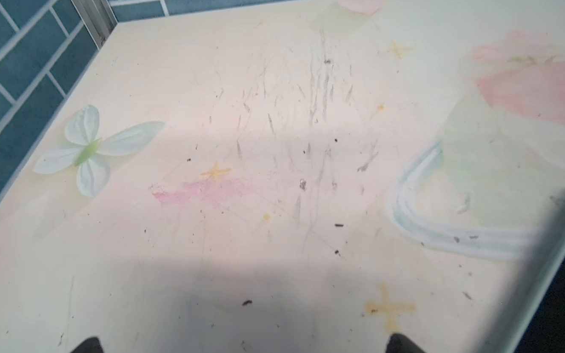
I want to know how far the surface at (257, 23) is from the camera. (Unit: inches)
13.1 in
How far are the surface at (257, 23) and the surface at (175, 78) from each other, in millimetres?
117 mm
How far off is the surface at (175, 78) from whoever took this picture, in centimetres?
28.7 cm
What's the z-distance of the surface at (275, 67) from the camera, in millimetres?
284 mm
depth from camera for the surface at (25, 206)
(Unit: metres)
0.204 m
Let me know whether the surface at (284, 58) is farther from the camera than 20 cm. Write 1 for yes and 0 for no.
1
